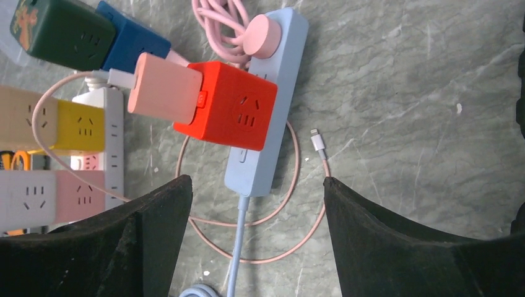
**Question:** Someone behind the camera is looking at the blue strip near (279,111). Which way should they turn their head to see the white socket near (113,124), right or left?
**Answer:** left

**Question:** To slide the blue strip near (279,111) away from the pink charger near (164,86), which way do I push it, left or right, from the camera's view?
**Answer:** right

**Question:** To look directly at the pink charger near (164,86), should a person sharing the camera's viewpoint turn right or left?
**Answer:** left

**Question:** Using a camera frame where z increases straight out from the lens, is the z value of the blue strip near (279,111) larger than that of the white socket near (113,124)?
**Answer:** no

